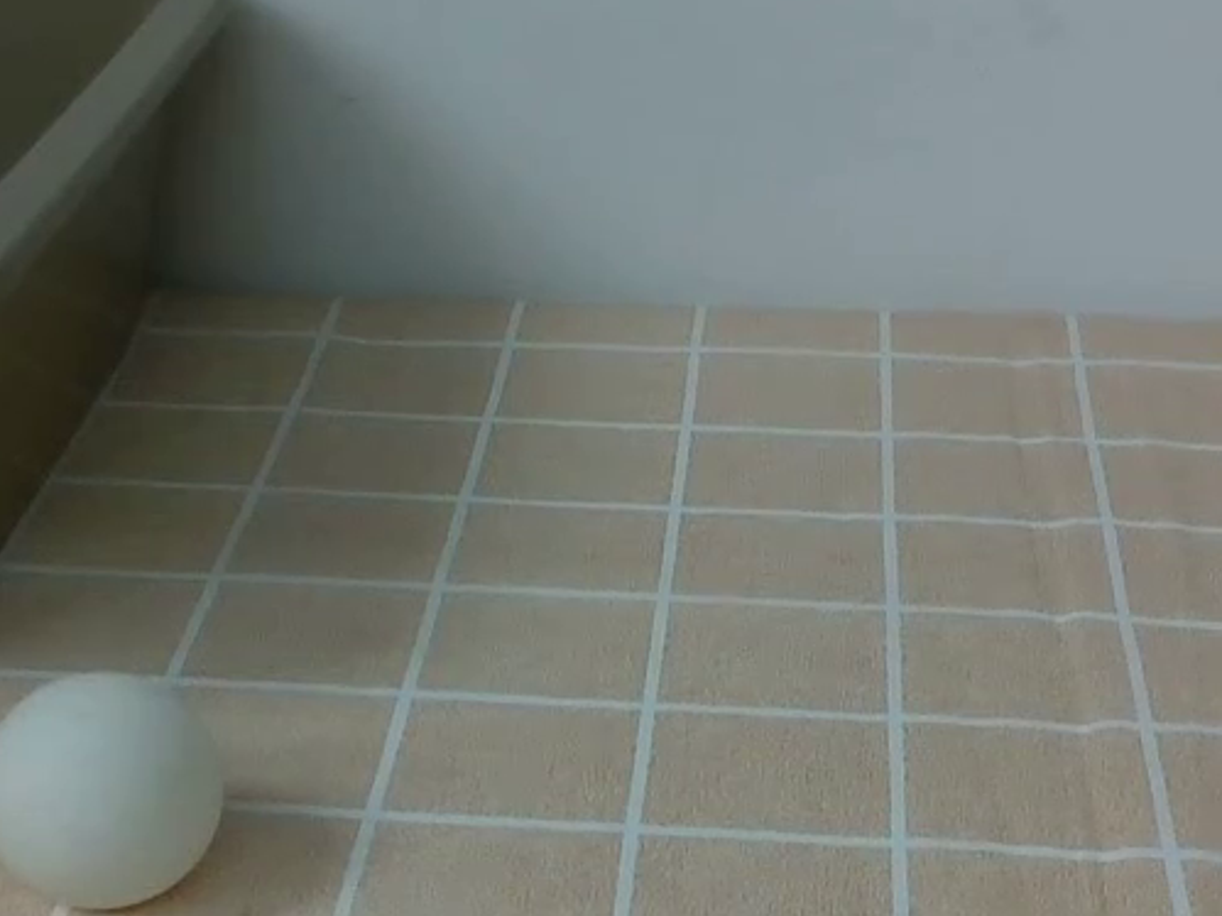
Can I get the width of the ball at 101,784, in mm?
39

